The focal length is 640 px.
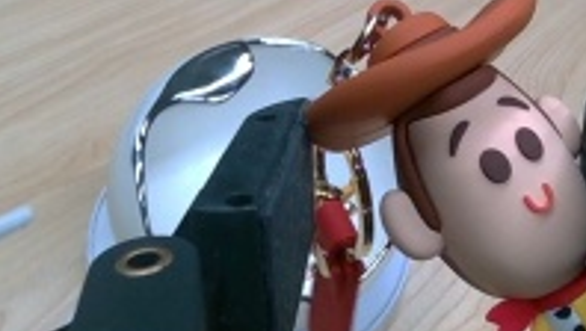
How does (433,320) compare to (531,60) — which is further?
(531,60)

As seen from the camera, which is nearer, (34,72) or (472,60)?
(472,60)

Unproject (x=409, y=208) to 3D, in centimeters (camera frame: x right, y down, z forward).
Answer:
(2.0, 0.7, 10.6)

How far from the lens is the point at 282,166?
0.279 feet

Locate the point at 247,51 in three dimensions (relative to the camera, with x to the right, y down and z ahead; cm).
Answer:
(-1.9, -5.0, 28.3)

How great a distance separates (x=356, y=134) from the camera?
0.343ft

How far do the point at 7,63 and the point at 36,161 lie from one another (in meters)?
0.09

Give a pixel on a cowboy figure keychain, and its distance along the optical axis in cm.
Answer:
(504, 190), 9.0 cm

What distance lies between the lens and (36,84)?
424 millimetres

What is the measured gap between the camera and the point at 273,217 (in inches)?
3.02

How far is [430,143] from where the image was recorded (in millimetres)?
97

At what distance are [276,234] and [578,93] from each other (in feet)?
1.42

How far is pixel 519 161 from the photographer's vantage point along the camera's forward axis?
3.57 inches

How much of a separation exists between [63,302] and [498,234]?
290mm

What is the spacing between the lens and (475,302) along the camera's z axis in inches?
13.55

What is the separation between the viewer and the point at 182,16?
18.59 inches

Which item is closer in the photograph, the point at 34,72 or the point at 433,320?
the point at 433,320

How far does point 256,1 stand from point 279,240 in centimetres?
42.9
